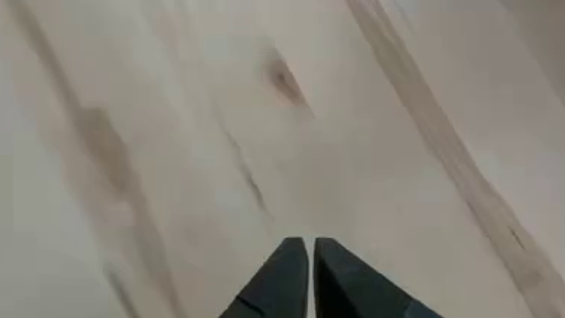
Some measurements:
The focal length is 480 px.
What distance separates point (237, 97) from the camera in cm? Leave out the unit.
17.3
distance camera point (553, 196)
Use cm. Leave out the unit.
18.1
Does point (507, 299) fall at a range of less than 10 centimetres from the camera? True or false?
false
How far away from the viewer does point (66, 244) sit in cm? Leave out the unit.
15.6
Let me check the distance from point (237, 97) to point (320, 116). Use cm. Leave out the unit.
3.0
How distant is point (458, 205) from point (66, 244) in cm? Leave out the unit.
13.6
From point (507, 299), how far is point (362, 55) in cm? Leave out the unit.
10.2
